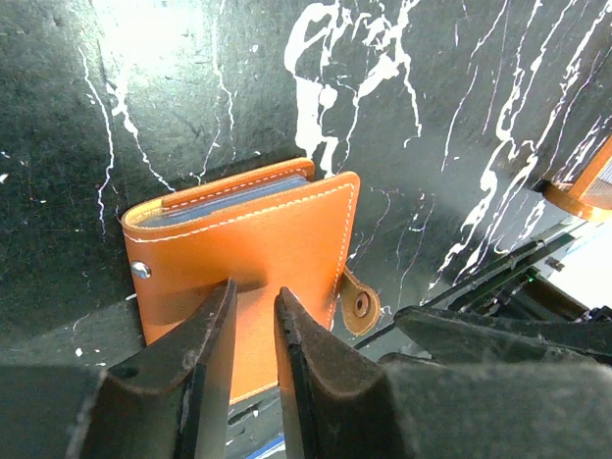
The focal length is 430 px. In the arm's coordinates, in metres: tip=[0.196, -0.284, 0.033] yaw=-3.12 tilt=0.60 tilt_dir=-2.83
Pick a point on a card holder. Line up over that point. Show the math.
Card holder: pixel (255, 228)
Where the gripper would land: (250, 288)
Error right in the picture ≈ 0.003 m
Error up in the picture ≈ 0.026 m
Picture right, in the arm's axes = (cos(yaw), sin(yaw)) = (cos(-3.12), sin(-3.12)) = (-1.000, -0.022)
Picture up, in the arm's axes = (-sin(yaw), cos(yaw)) = (0.022, -1.000)
Move = error right · picture right + error up · picture up = 0.003 · (-1.000, -0.022) + 0.026 · (0.022, -1.000) = (-0.002, -0.026) m
New position = tip + move = (0.196, -0.284) + (-0.002, -0.026) = (0.194, -0.310) m
Length of the move = √((-0.002)² + (-0.026)²) = 0.026 m
Lined up to begin with (within 0.02 m)? 0.026 ≥ 0.02, so no
